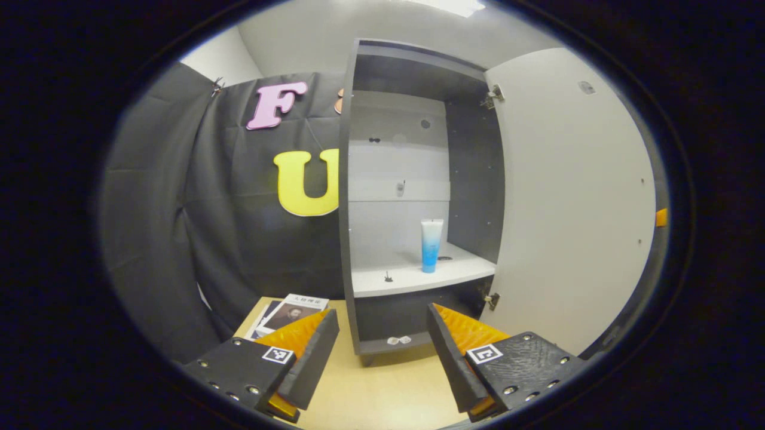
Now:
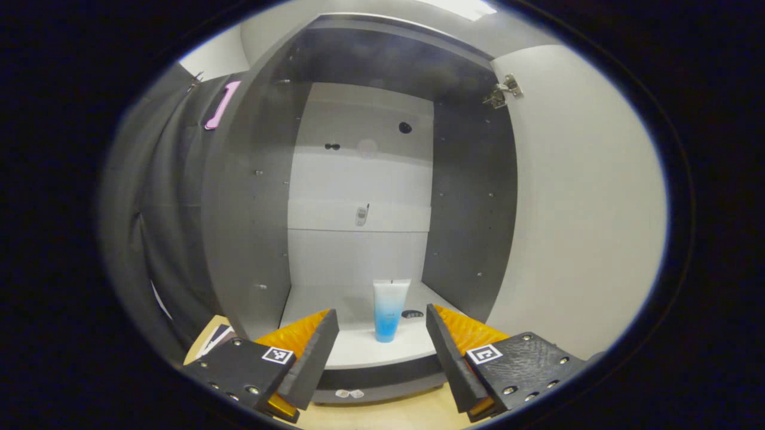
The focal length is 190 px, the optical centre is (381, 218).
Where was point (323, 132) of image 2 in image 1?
[366, 130]
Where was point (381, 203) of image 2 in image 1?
[413, 180]
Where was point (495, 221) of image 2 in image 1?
[493, 185]
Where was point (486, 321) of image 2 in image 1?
[497, 256]
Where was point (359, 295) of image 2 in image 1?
[403, 249]
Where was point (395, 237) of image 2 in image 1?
[425, 205]
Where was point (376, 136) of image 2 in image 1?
[405, 131]
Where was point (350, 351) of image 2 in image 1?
[406, 277]
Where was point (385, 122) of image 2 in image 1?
[410, 120]
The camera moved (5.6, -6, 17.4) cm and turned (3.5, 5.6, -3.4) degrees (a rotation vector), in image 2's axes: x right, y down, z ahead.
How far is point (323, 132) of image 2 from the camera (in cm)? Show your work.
Match in image 1: (366, 130)
Lens distortion: too large to triangulate
Estimated depth ≈ 42.6 cm
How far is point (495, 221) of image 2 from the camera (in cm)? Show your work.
Match in image 1: (493, 185)
Lens distortion: too large to triangulate
Estimated depth ≈ 29.3 cm
